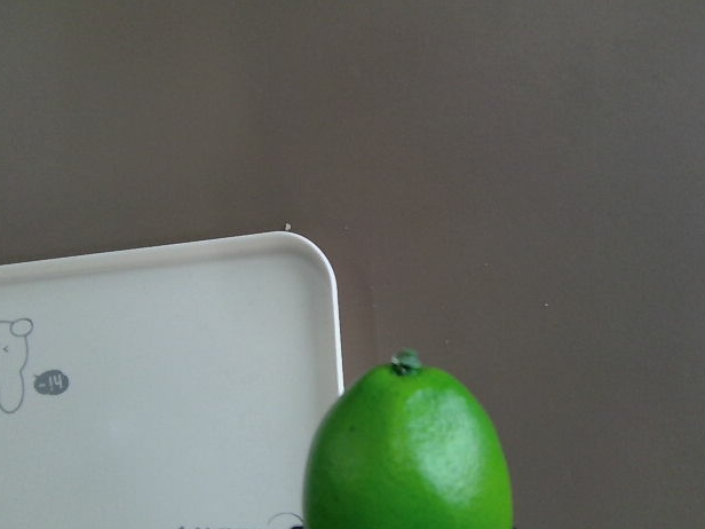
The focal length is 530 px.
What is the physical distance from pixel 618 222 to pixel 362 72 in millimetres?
163

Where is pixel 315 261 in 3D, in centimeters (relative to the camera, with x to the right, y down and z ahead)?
(-2.1, -0.2, 30.2)

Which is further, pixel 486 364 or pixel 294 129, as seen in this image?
pixel 294 129

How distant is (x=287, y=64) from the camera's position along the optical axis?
0.321 m

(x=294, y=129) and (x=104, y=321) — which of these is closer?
(x=294, y=129)

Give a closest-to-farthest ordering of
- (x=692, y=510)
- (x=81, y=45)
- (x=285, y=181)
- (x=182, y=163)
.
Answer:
(x=692, y=510) < (x=285, y=181) < (x=182, y=163) < (x=81, y=45)

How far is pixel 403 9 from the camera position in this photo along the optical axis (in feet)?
0.997

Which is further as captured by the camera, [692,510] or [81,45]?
[81,45]

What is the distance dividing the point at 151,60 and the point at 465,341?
26.9cm

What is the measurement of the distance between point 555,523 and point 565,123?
203 mm

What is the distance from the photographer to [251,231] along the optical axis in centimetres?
32.0

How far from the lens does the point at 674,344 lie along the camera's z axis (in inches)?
9.99

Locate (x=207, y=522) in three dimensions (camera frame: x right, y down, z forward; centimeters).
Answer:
(-8.5, 15.2, 31.2)

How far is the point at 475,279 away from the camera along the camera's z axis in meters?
0.282

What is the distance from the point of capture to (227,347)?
31.7cm

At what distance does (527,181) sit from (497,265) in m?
0.047

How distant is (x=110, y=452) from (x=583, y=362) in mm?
285

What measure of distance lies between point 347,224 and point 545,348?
12.5cm

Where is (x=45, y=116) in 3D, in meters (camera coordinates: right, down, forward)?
(-0.214, -0.103, 0.370)

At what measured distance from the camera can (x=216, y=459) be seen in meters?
0.313

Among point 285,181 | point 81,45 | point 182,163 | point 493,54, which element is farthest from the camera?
point 81,45

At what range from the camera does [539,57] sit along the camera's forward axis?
281 mm

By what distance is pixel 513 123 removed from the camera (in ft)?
0.926
